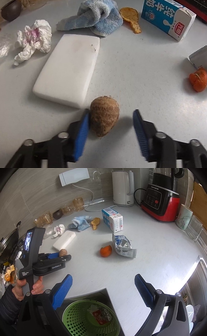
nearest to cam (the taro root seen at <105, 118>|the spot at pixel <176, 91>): The taro root seen at <105, 118>.
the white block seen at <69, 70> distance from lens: 13 cm.
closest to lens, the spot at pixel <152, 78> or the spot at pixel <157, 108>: The spot at pixel <157, 108>.
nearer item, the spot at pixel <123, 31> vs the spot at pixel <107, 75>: The spot at pixel <107, 75>.
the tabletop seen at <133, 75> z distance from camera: 15 cm.
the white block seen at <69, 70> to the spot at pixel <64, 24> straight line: 10 cm.
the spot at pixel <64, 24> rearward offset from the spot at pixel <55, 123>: 6 cm.
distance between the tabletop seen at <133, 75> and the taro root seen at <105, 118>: 8 cm.
